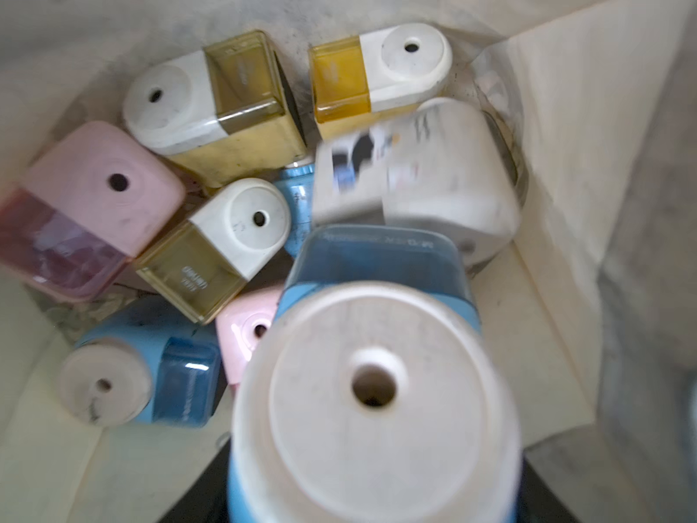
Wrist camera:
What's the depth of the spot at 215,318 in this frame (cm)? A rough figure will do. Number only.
18
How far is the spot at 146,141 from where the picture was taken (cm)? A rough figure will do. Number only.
15
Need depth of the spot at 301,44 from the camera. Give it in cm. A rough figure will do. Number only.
17
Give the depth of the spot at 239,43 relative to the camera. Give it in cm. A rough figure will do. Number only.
16
